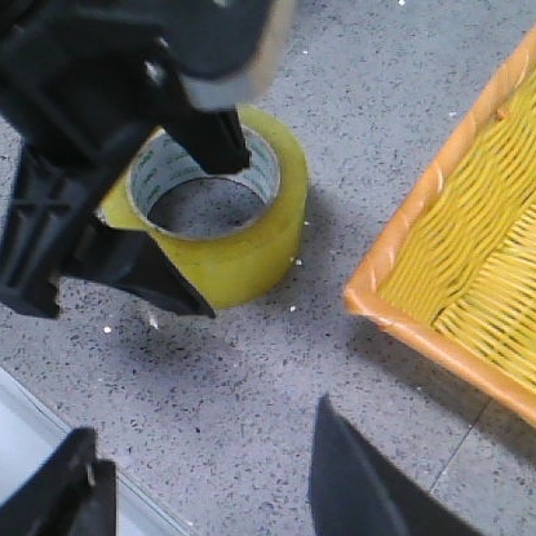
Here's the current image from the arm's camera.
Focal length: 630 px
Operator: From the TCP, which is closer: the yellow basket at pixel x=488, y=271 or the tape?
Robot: the tape
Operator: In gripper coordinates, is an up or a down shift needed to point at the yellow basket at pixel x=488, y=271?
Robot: down
